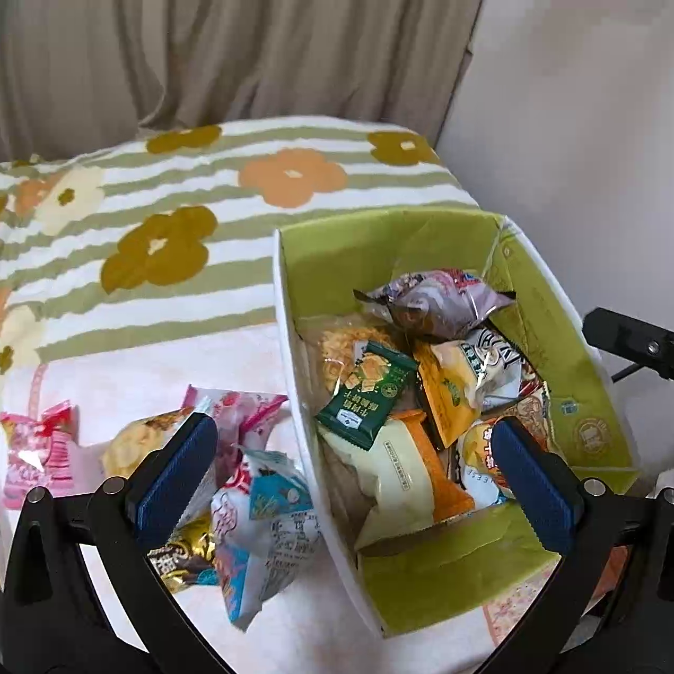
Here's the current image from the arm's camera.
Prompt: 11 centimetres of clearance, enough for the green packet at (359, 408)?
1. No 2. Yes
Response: 2

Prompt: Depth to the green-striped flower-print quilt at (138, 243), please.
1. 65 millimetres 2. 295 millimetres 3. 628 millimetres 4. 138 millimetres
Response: 3

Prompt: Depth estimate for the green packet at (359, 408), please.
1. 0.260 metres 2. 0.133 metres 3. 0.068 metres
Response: 1

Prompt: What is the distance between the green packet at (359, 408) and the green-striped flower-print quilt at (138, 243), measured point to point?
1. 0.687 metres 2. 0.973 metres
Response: 1

